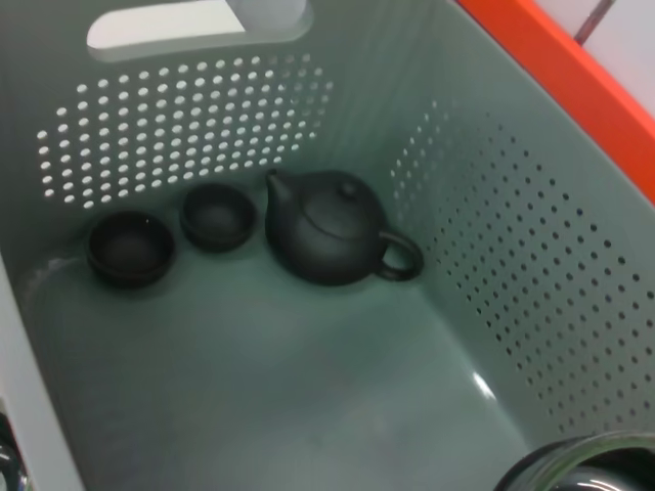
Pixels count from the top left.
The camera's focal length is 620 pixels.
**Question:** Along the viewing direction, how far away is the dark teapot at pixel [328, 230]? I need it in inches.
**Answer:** The camera is separated from the dark teapot at pixel [328, 230] by 14.8 in.

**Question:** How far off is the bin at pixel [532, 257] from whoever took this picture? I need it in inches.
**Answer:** The bin at pixel [532, 257] appears at a camera distance of 13.4 in.

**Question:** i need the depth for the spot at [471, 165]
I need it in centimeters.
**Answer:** The depth of the spot at [471, 165] is 35.4 cm.

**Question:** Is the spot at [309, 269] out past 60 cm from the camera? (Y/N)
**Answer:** N.

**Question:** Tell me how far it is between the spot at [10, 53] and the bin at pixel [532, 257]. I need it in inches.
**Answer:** Measured point to point, the spot at [10, 53] and the bin at pixel [532, 257] are 10.4 in apart.

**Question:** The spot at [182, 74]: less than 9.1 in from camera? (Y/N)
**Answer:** N.

